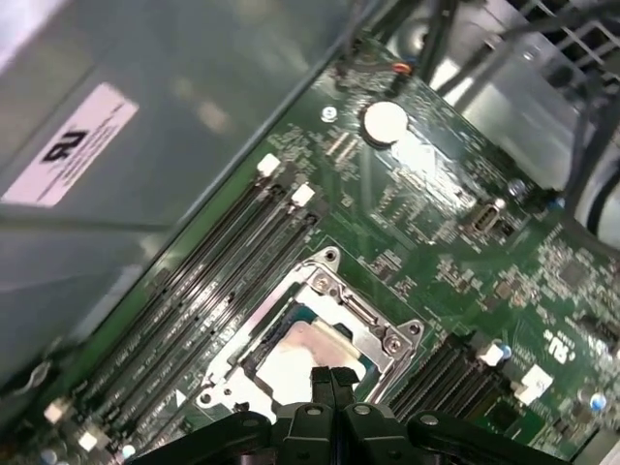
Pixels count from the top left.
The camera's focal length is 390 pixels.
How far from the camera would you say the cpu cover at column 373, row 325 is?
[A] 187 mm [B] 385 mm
A
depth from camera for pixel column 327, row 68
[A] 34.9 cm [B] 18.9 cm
B
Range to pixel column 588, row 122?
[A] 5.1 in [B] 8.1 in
B
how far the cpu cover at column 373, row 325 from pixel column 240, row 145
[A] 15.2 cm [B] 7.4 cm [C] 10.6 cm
C
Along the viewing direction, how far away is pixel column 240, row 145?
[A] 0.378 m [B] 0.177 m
B
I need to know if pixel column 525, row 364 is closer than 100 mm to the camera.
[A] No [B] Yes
A
